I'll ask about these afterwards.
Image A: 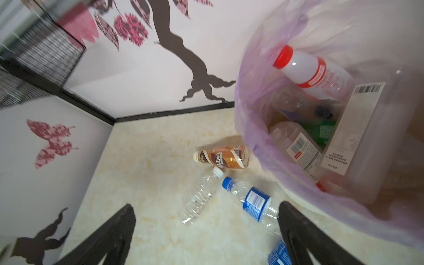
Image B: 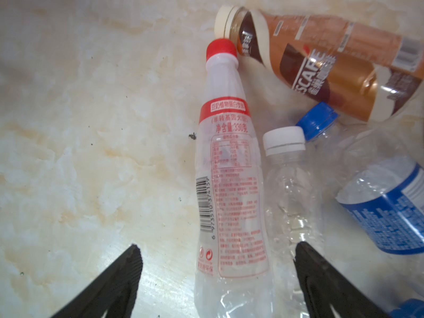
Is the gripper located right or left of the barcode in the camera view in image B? left
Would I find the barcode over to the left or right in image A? right
